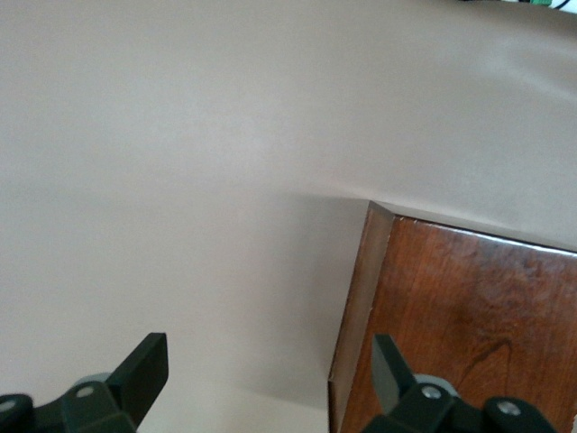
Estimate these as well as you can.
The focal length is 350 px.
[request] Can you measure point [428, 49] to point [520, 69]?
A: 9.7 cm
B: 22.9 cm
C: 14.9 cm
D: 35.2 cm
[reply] C: 14.9 cm
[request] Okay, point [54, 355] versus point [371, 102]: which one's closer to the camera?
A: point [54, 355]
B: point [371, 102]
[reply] B: point [371, 102]
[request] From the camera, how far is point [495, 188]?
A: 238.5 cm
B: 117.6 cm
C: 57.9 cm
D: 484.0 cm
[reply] C: 57.9 cm
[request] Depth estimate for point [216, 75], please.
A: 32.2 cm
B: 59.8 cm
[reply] B: 59.8 cm
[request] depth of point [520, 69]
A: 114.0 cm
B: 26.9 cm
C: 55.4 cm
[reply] C: 55.4 cm
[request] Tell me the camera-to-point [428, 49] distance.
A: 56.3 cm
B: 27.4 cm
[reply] A: 56.3 cm
